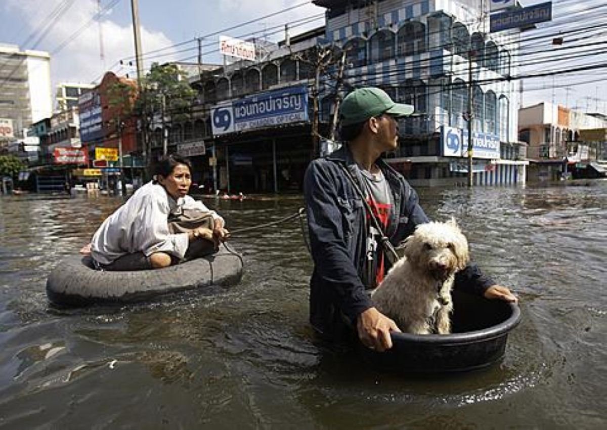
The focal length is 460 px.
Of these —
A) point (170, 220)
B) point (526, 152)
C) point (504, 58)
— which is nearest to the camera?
point (170, 220)

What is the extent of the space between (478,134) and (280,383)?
34266mm

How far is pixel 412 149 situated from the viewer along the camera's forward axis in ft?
106

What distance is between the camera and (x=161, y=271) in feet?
15.6

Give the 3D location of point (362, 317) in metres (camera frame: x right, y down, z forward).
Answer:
(0.32, 0.55, 2.46)

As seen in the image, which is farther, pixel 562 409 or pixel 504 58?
pixel 504 58

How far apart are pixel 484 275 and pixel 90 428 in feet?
8.64

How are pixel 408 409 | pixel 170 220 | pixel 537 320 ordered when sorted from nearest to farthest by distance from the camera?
1. pixel 408 409
2. pixel 537 320
3. pixel 170 220

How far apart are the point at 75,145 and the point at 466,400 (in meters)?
62.3

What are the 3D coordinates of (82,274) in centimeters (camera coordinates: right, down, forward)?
(-227, 62, 470)

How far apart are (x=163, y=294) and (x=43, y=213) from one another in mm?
18414

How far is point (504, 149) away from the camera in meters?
41.2

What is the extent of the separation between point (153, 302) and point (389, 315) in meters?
2.73

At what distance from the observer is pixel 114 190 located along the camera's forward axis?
41.9 meters

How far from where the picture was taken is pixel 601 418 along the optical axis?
2.45 m

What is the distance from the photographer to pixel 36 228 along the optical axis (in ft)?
45.4

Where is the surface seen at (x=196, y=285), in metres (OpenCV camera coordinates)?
(-1.13, 0.74, 4.82)

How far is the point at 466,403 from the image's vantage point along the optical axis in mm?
2584

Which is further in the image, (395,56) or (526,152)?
(526,152)

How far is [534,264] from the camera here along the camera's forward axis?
663 centimetres

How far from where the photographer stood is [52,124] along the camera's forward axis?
6450cm

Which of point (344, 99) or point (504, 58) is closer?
point (344, 99)

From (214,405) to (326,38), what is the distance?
3755 cm
